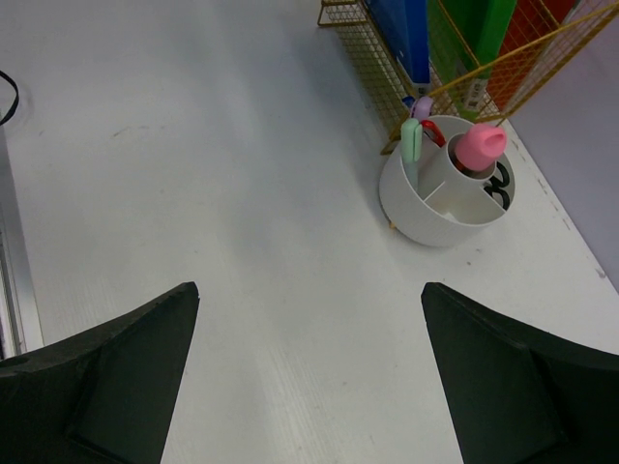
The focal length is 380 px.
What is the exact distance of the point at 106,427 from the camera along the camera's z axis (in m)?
0.084

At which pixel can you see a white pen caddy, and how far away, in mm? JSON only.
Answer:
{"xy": [426, 208], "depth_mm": 414}

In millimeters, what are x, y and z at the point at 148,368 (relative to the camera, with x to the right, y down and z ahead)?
(-46, 37, 105)

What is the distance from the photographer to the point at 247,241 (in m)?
0.448

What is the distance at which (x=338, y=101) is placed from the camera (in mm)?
558

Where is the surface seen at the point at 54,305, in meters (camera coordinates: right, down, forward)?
(-0.262, 0.072, 0.379)

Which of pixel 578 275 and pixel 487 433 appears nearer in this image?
pixel 487 433

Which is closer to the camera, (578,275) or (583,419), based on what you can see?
(583,419)

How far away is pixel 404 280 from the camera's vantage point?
1.552 feet

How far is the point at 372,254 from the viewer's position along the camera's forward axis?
1.565 feet

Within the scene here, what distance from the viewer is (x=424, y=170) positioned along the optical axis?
0.448m

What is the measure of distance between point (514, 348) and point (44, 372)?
0.093 meters

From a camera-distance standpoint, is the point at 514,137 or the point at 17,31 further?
the point at 514,137

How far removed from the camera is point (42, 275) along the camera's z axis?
38.7cm

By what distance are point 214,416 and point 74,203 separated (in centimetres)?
27.7

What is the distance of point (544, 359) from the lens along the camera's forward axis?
73 millimetres

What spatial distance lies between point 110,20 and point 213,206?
12.61 inches

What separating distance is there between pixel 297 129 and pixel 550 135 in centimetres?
38.0
